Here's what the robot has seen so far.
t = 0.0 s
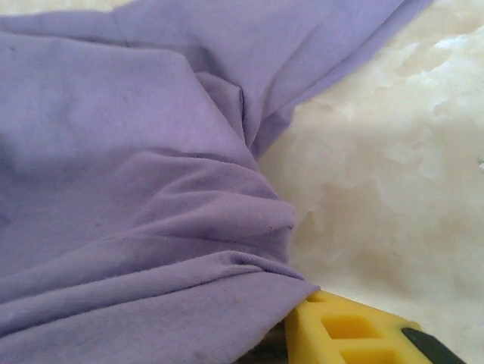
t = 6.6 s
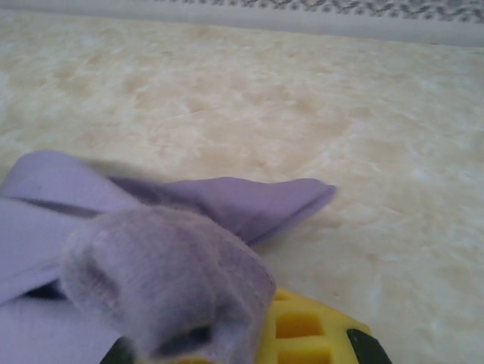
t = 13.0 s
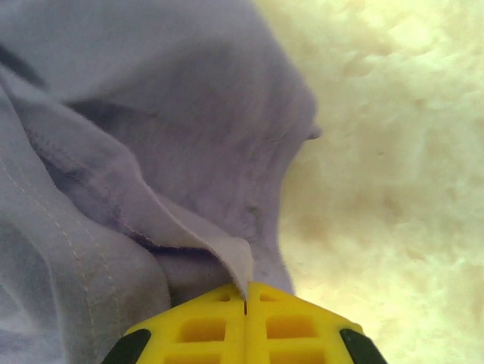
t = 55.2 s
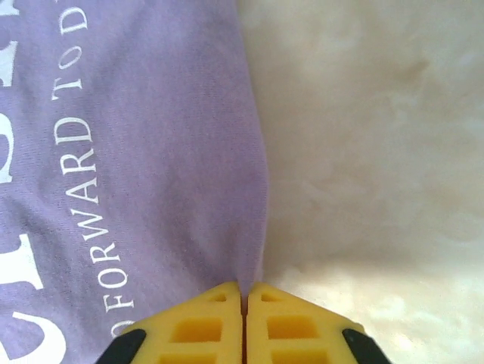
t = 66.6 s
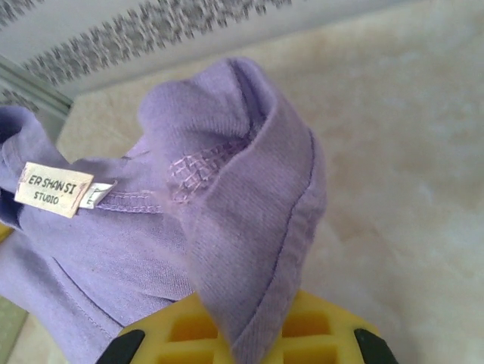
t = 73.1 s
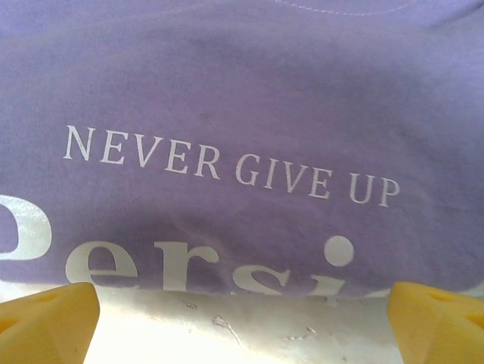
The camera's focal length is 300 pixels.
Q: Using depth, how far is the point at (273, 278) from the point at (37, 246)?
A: Roughly 0.089m in a straight line.
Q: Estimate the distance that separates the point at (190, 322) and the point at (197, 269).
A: 0.038m or so.
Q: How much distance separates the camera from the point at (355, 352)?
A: Roughly 0.142m.
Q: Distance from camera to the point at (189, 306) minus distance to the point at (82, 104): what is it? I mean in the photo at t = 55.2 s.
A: -0.044m, approximately.
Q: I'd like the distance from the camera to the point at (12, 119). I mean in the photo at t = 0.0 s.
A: Around 0.137m.
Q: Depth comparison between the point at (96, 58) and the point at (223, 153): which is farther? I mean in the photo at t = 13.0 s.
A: The point at (223, 153) is further away.
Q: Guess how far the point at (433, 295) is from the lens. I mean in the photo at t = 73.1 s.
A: It's 0.080m away.
